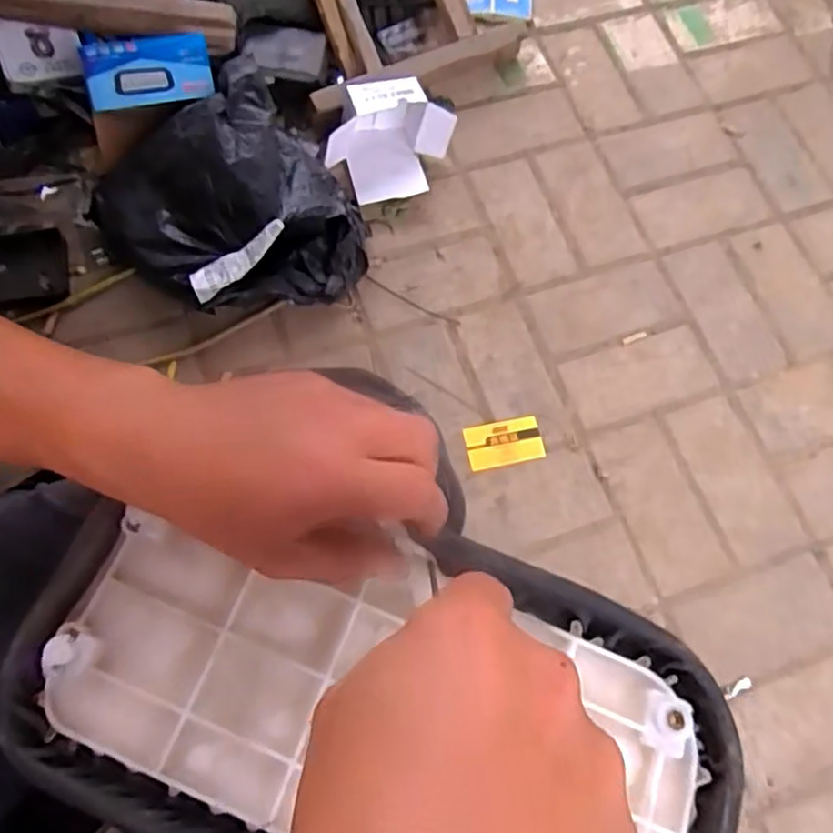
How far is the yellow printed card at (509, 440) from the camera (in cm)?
79.3
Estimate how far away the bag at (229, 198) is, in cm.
81.4
